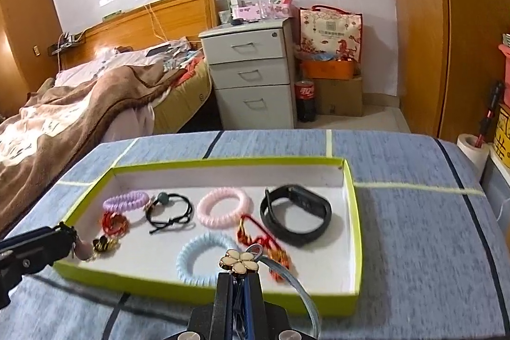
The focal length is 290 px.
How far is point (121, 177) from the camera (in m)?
0.337
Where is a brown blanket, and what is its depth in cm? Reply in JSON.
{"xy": [4, 182], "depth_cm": 59.6}
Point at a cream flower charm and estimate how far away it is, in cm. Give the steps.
Location: (236, 262)
Endpoints: (221, 259), (258, 267)
Size in the image = √((258 − 221)² + (267 − 259)²) = 38 px
Physical size ≈ 1.7 cm
Depth = focal length × physical size ÷ size in the image = 290 × 1.7 ÷ 38 = 13.0 cm
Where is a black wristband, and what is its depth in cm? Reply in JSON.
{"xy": [312, 203], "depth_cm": 24.5}
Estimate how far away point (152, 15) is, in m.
1.466
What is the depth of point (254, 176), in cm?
29.4
